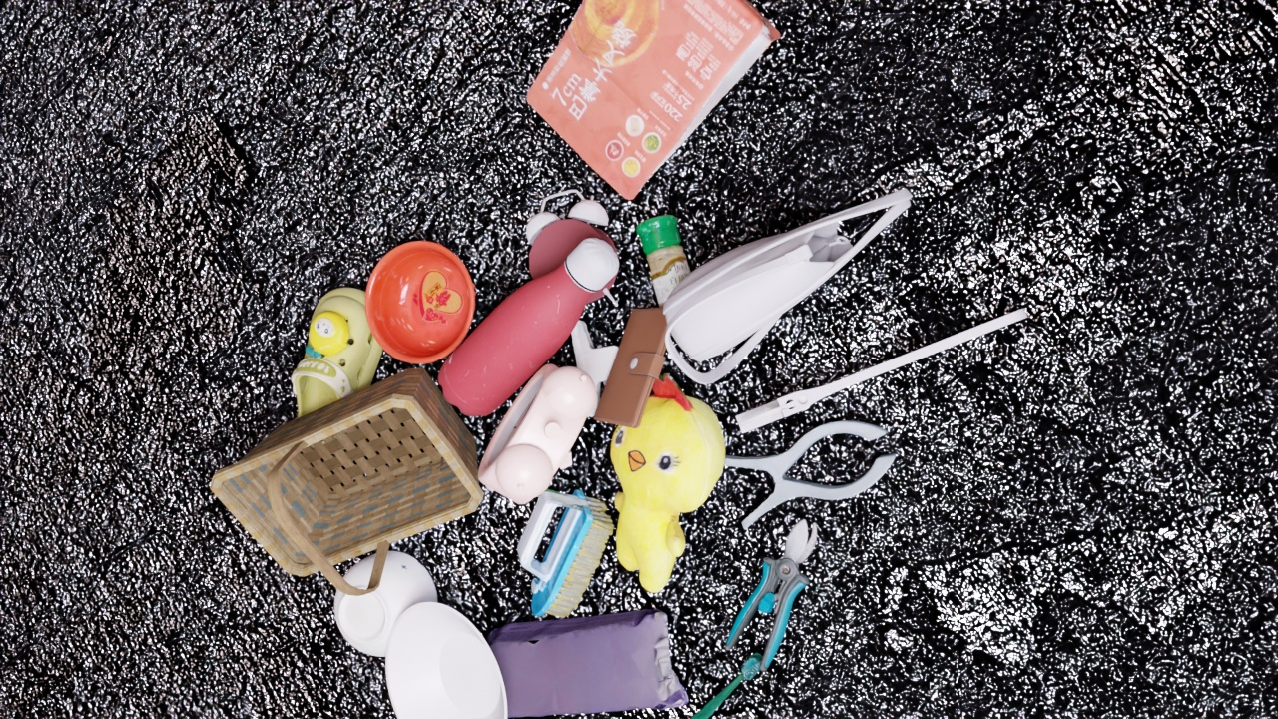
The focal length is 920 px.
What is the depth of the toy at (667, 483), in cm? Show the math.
Opposite edges: (702, 401), (621, 565)
Actual size across the line of sight: about 17.6 cm
Apparent size = sqrt((702 - 621)^2 + (565 - 401)^2) = 183 px
Depth = focal length * actual size / apparent size = 920 * 17.6 / 183 = 88.5 cm
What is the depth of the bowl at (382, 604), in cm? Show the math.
Opposite edges: (419, 562), (344, 639)
Actual size across the line of sight: about 11.7 cm
Apparent size = sqrt((419 - 344)^2 + (639 - 562)^2) = 107 px
Depth = focal length * actual size / apparent size = 920 * 11.7 / 107 = 100.6 cm
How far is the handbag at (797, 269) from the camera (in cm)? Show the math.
Opposite edges: (695, 381), (901, 189)
Actual size across the line of sight: about 24.2 cm
Apparent size = sqrt((901 - 695)^2 + (381 - 189)^2) = 282 px
Depth = focal length * actual size / apparent size = 920 * 24.2 / 282 = 79.0 cm
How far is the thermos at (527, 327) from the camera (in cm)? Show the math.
Opposite edges: (612, 245), (451, 405)
Actual size across the line of sight: about 22.2 cm
Apparent size = sqrt((612 - 451)^2 + (405 - 245)^2) = 227 px
Depth = focal length * actual size / apparent size = 920 * 22.2 / 227 = 90.0 cm
